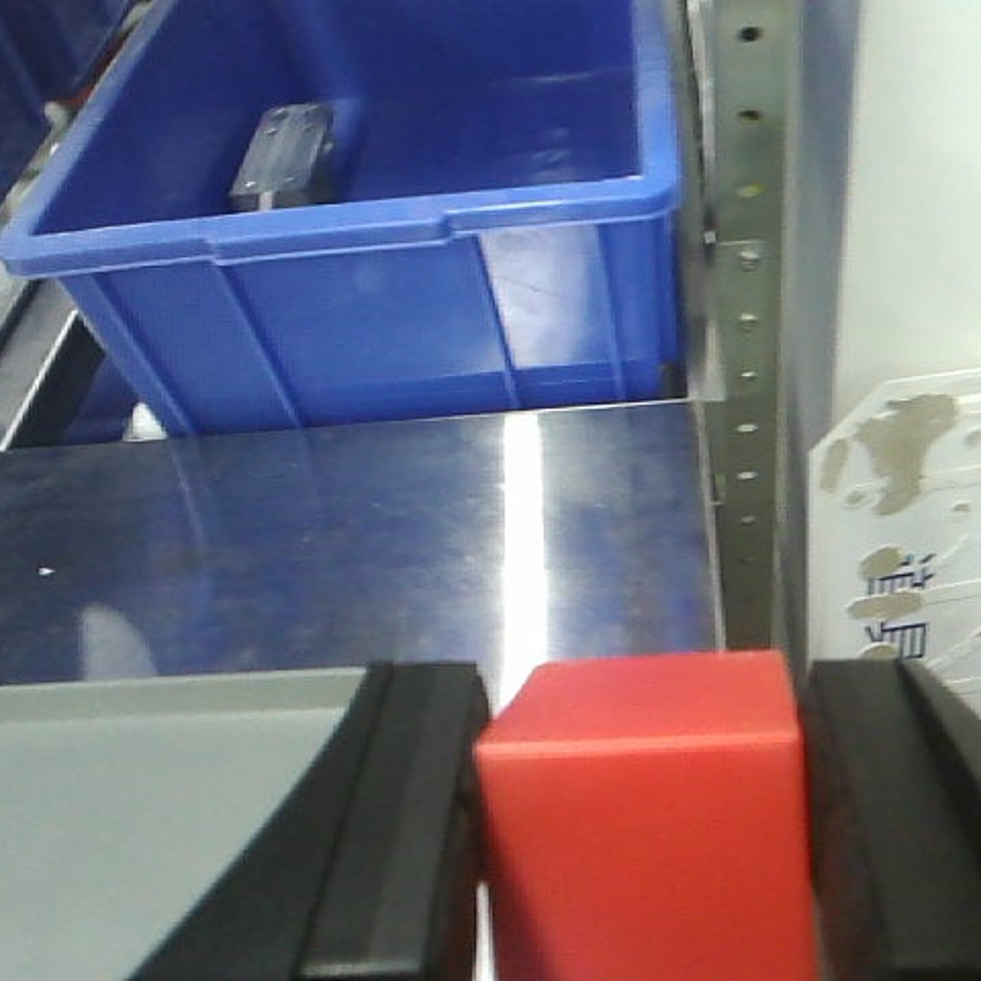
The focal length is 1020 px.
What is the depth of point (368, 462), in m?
0.56
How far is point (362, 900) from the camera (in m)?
0.08
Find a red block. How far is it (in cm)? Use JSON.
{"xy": [640, 777], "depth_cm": 9.8}
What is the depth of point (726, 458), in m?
0.79
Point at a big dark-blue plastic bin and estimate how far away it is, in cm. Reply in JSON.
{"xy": [487, 270], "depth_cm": 52.8}
